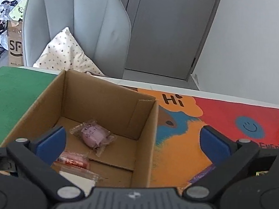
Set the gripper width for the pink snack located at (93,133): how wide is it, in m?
I'd put it at 0.036 m.
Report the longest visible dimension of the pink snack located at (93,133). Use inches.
Looks like 2.0 in.
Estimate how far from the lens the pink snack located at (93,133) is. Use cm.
That's 31.4 cm.
